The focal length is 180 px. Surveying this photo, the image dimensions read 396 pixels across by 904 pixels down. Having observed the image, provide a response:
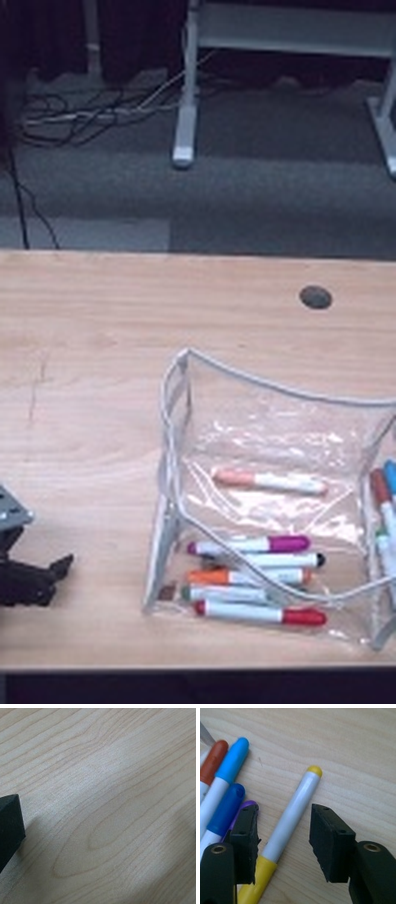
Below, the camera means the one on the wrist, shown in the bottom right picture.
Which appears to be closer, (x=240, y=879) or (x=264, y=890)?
(x=240, y=879)

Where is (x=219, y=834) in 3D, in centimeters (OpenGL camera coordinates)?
(-6.4, -2.4, -13.7)

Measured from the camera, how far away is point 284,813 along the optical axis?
0.152m

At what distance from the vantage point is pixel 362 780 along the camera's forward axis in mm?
173

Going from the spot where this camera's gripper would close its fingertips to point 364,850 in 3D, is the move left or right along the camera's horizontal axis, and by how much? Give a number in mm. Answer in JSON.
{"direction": "right", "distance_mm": 35}

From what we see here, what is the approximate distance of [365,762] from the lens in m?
0.178

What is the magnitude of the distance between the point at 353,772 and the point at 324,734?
4.8 cm

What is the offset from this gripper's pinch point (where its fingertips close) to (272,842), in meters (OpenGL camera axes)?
(-0.010, -0.022, -0.027)

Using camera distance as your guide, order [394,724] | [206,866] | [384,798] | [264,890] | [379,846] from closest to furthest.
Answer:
[206,866], [379,846], [264,890], [384,798], [394,724]

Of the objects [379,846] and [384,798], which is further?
[384,798]

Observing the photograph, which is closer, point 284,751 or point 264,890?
point 264,890

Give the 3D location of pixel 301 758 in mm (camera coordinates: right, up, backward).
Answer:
(3, 46, -175)

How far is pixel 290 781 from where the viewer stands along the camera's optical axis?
16.8cm

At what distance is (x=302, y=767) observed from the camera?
17.3 cm

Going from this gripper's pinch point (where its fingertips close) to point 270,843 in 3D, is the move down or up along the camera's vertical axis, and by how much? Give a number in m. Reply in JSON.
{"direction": "down", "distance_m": 0.023}

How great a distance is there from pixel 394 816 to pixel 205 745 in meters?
0.189

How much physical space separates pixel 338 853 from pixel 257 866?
7.8 centimetres

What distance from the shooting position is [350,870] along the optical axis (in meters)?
0.079

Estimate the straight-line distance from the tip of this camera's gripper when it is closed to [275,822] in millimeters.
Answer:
46

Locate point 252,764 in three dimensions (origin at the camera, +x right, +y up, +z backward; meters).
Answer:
(-0.045, 0.041, -0.170)

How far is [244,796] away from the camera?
0.526 ft

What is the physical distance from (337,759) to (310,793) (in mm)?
47

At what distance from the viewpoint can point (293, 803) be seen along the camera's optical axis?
0.153 metres

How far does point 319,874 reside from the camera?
0.148 metres

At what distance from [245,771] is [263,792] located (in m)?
0.029

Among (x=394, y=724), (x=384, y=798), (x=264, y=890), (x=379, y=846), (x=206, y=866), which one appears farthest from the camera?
(x=394, y=724)

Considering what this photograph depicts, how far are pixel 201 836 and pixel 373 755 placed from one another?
0.172 m
